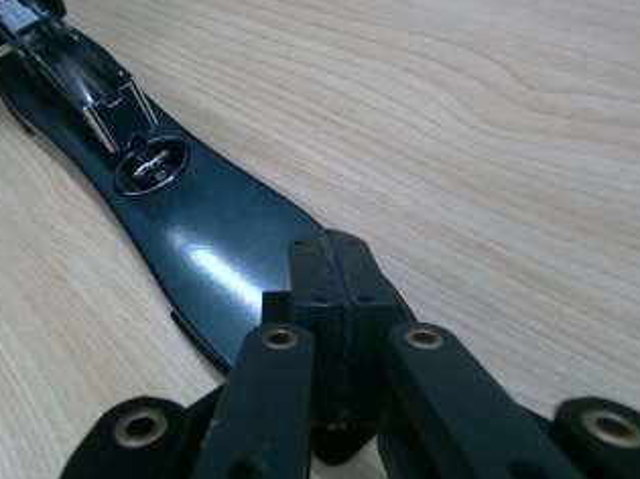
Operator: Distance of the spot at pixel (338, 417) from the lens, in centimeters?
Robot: Approximately 7.7 cm
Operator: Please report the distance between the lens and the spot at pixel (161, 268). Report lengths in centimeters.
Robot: Approximately 13.0 cm
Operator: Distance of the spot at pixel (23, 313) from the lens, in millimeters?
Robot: Approximately 139 mm
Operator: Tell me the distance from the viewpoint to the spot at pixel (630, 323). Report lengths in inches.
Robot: Approximately 4.7 in
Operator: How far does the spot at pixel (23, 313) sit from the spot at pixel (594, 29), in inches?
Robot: Approximately 9.5 in
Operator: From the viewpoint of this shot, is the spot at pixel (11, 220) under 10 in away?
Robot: Yes
